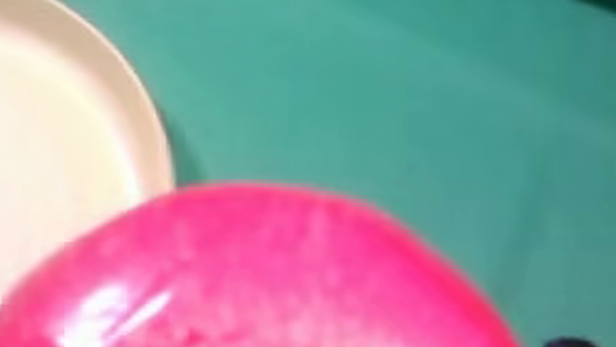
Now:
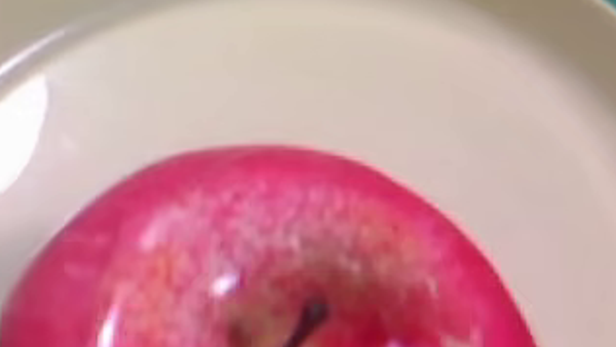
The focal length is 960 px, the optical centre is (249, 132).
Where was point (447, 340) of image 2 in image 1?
moved
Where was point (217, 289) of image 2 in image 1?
moved
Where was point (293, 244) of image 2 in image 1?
moved
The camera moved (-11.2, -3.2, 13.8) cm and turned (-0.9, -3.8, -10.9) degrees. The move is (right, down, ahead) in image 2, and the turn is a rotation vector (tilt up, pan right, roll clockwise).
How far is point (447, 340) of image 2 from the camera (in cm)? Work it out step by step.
In image 1: it moved, so can't triangulate
Depth by eye ~ 11.0 cm
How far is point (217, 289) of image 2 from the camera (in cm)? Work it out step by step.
In image 1: it moved, so can't triangulate
Depth by eye ~ 11.1 cm
